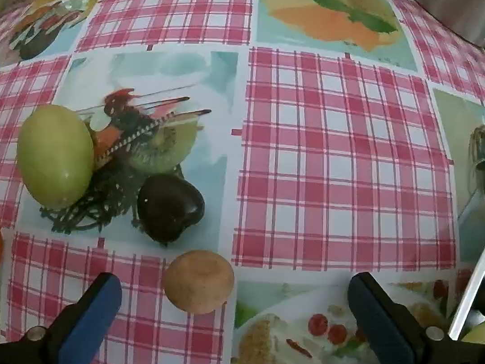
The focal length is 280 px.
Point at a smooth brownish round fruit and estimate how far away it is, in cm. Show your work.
Pixel: (200, 278)
Edge pixels: (168, 266), (228, 296)
Span in the image = √((228 − 168)² + (296 − 266)²) = 67 px
Physical span ≈ 2.4 cm
Depth = focal length × physical span ÷ span in the image = 280 × 2.4 ÷ 67 = 10.0 cm
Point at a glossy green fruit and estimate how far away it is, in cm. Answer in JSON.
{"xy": [55, 150], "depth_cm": 9.4}
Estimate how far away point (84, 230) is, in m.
0.117
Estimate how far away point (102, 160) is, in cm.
12.7
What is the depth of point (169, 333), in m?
0.105
